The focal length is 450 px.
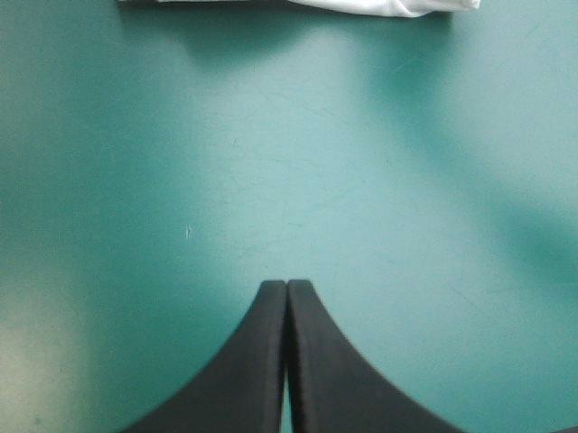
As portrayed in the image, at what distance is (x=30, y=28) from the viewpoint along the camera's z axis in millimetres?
309

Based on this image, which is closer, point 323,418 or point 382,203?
point 323,418

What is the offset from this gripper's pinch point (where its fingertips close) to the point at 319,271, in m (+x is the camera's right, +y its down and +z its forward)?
(0.021, 0.020, 0.177)

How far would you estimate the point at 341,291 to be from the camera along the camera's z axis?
296 mm

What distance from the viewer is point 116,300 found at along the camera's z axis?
0.911 feet

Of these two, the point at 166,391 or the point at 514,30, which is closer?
the point at 166,391

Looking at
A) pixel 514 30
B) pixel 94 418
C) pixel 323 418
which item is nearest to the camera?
pixel 323 418

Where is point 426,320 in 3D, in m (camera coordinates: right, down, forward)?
(0.094, 0.084, 0.298)

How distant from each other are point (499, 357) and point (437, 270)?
68 mm

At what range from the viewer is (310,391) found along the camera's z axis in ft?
0.227

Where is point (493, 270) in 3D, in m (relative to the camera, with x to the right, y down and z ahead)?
(0.144, 0.053, 0.312)

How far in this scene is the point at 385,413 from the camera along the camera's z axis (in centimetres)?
6.2

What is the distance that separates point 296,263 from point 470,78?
0.196 meters

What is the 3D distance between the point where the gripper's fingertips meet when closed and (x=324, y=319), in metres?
0.027

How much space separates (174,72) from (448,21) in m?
0.214

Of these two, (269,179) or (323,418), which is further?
(269,179)

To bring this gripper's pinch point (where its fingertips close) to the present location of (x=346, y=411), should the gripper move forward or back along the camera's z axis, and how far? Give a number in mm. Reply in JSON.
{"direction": "back", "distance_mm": 57}

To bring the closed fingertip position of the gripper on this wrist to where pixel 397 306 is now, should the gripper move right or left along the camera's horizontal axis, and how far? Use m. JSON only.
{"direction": "right", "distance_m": 0.073}

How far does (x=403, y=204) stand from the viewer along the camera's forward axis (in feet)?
1.032

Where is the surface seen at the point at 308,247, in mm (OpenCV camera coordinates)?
(15, 36, 299)

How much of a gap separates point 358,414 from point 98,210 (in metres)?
0.262

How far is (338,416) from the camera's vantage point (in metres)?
0.061

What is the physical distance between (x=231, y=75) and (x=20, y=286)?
0.192 meters

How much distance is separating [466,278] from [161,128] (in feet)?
0.763

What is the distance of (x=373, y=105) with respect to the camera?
0.328 m

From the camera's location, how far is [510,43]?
35.4 cm

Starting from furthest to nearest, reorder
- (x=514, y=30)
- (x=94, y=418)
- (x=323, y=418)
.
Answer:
(x=514, y=30) → (x=94, y=418) → (x=323, y=418)
